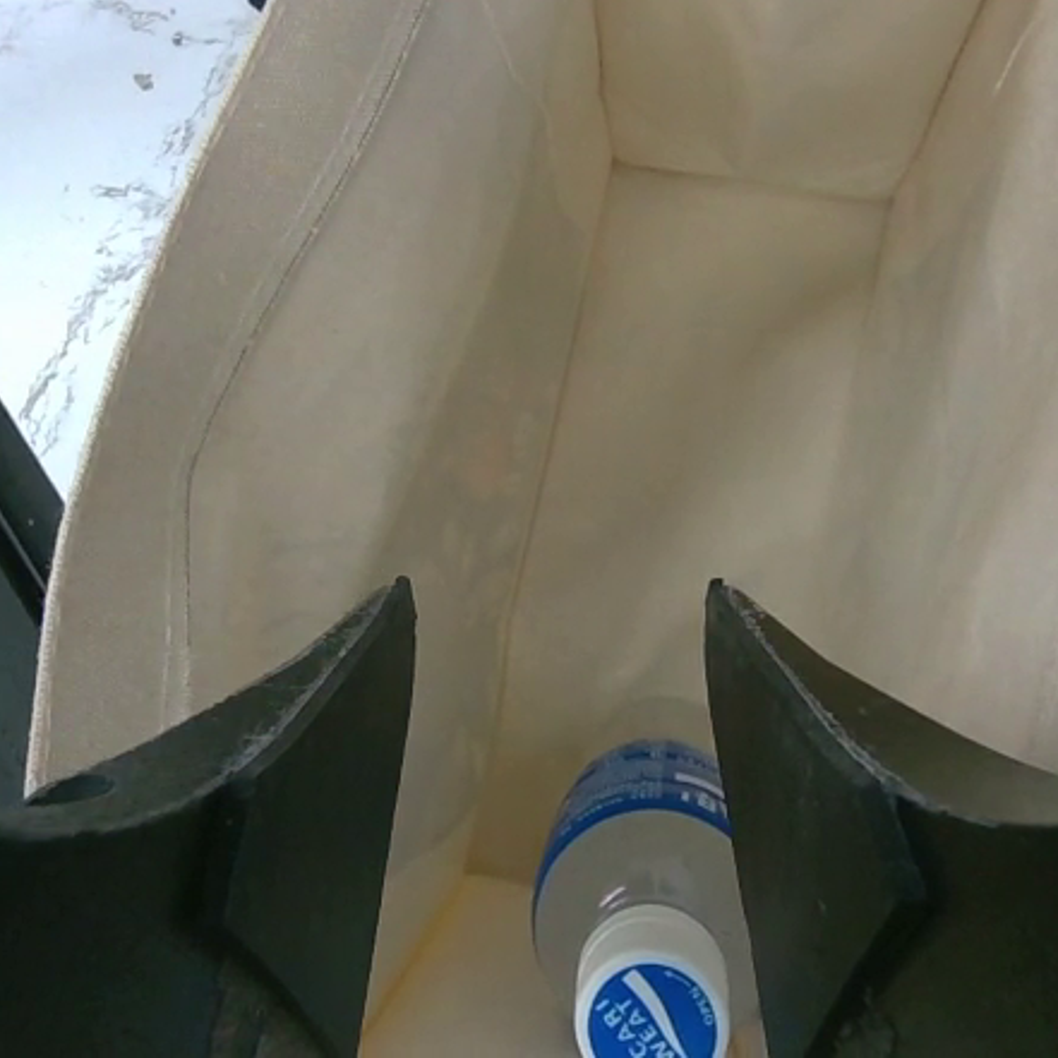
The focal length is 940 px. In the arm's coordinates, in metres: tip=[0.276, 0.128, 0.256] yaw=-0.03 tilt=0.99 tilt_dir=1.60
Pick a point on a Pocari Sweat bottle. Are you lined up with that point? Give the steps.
Pocari Sweat bottle: pixel (639, 932)
Going straight down, the gripper lands at: (620, 605)
Offset right in the image: about 0.012 m
Offset up in the image: about -0.064 m
Image right, in the arm's axes = (cos(yaw), sin(yaw)) = (cos(-0.03), sin(-0.03)) = (1.000, -0.030)
Image up, in the arm's axes = (-sin(yaw), cos(yaw)) = (0.030, 1.000)
Move = offset right * image right + offset up * image up = 0.012 * (1.000, -0.030) + (-0.064) * (0.030, 1.000) = (0.010, -0.064) m
Target = tip + move = (0.276, 0.128) + (0.010, -0.064) = (0.286, 0.064) m
Distance to move = sqrt(0.010^2 + (-0.064)^2) = 0.065 m
Lined up (within 0.02 m)? 0.065 >= 0.02, so no
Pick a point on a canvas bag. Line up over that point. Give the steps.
Canvas bag: pixel (624, 255)
Going straight down, the gripper lands at: (620, 605)
Offset right in the image: about 0.005 m
Offset up in the image: about 0.146 m
Image right, in the arm's axes = (cos(yaw), sin(yaw)) = (cos(-0.03), sin(-0.03)) = (1.000, -0.030)
Image up, in the arm's axes = (-sin(yaw), cos(yaw)) = (0.030, 1.000)
Move = offset right * image right + offset up * image up = 0.005 * (1.000, -0.030) + 0.146 * (0.030, 1.000) = (0.009, 0.146) m
Target = tip + move = (0.276, 0.128) + (0.009, 0.146) = (0.285, 0.274) m
Distance to move = sqrt(0.009^2 + 0.146^2) = 0.146 m
Lined up before the move (within 0.02 m)? 0.146 >= 0.02, so no
